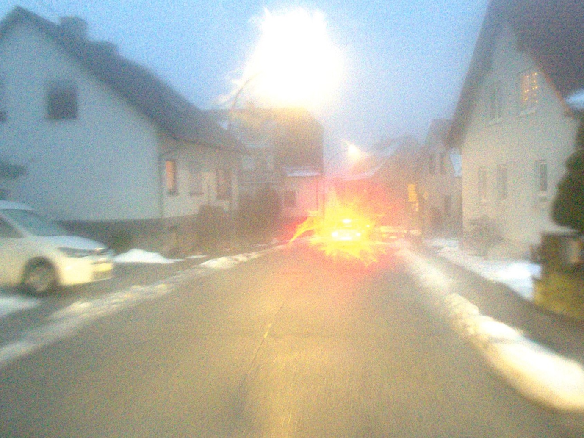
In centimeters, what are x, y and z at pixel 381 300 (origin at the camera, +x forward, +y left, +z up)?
(1290, -169, -148)

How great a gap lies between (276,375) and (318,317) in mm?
4073

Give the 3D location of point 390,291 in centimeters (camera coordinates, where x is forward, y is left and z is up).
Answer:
(1470, -212, -149)

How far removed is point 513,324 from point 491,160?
17293 millimetres

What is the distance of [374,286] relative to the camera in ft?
50.6

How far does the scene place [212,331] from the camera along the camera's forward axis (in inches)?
374

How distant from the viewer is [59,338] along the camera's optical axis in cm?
881

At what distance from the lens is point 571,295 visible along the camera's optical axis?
9926 millimetres

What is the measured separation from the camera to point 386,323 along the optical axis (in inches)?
398

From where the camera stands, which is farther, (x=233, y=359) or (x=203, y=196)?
(x=203, y=196)

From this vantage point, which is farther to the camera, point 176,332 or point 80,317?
point 80,317

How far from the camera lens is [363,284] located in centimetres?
1598

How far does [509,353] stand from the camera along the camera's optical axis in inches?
284

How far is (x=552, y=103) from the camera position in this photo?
20.5 metres

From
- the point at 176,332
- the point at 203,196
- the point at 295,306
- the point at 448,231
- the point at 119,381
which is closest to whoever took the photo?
the point at 119,381

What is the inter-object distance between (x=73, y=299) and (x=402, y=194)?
57.1m

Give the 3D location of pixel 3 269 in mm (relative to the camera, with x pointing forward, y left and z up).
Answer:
(13018, 5450, -909)

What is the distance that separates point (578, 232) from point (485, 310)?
183 cm

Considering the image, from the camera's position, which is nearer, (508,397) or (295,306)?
(508,397)

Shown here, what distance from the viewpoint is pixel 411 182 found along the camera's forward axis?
222 feet

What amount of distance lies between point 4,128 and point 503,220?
1864 cm

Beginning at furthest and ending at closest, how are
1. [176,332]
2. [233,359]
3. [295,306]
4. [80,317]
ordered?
[295,306], [80,317], [176,332], [233,359]

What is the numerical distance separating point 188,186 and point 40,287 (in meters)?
15.3
